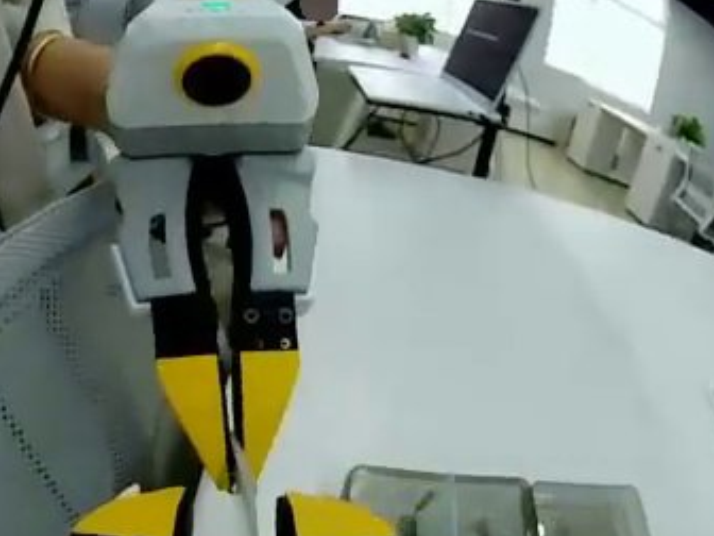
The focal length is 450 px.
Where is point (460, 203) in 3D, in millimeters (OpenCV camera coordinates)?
(165, -100, 691)

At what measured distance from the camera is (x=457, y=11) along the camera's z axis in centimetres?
397.8

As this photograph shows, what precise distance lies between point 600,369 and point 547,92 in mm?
4747

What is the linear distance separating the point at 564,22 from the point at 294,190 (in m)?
5.118

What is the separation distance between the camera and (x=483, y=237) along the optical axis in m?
0.605

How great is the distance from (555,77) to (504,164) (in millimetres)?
1661

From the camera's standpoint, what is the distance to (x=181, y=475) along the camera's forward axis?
0.860ft

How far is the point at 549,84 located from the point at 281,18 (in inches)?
198.66

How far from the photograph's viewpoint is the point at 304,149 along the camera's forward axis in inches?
7.26

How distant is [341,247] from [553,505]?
347 mm

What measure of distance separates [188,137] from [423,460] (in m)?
0.255

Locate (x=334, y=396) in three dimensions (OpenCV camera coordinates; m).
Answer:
(-0.014, 0.095, 0.324)

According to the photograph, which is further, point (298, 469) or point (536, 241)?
point (536, 241)

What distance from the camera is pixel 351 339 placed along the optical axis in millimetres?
382

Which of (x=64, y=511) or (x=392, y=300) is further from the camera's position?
(x=392, y=300)

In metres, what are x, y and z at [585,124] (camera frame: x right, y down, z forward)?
(2.457, -1.456, 4.088)

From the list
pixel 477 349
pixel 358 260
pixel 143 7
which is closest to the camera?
pixel 143 7

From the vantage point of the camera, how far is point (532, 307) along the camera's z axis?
1.601ft

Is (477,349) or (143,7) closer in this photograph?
(143,7)

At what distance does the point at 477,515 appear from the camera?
0.840 ft

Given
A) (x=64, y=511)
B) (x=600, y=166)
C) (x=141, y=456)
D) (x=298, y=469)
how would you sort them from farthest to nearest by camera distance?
1. (x=600, y=166)
2. (x=298, y=469)
3. (x=141, y=456)
4. (x=64, y=511)

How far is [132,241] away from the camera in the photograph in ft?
0.476

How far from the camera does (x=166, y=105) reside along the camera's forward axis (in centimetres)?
13.6
